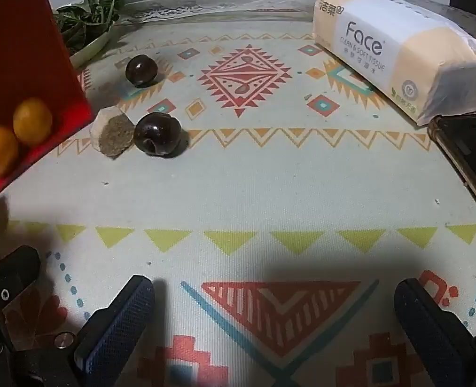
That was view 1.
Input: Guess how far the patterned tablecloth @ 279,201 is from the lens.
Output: Around 140 mm.
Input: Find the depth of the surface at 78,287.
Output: Around 122 mm.
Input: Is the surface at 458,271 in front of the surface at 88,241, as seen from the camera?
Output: Yes.
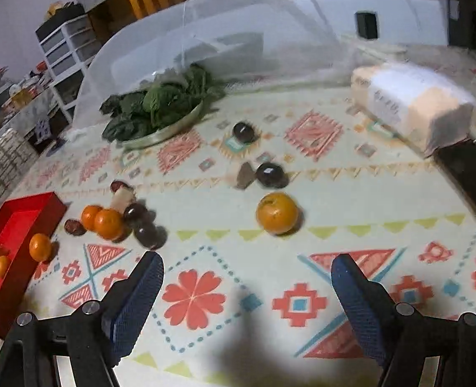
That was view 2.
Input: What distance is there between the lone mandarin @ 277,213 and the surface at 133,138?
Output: Around 287 mm.
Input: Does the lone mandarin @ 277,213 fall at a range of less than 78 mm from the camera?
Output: No.
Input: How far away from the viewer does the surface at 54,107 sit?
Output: Around 1349 mm.
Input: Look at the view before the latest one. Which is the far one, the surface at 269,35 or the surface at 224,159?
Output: The surface at 269,35.
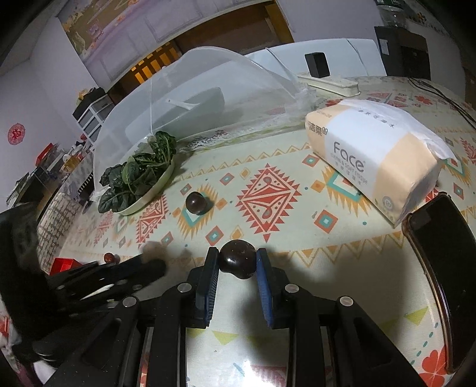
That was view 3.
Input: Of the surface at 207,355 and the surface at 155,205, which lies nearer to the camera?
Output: The surface at 207,355.
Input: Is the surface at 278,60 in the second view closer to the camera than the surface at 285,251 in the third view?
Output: No.
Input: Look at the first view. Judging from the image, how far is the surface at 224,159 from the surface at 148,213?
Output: Around 51 mm.
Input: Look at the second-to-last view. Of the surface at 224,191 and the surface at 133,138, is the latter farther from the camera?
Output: Yes.
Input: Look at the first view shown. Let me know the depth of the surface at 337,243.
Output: Around 123 mm.
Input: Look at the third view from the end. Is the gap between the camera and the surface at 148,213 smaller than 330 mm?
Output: Yes.
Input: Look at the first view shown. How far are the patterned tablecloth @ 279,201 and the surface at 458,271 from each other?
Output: Around 97 mm.
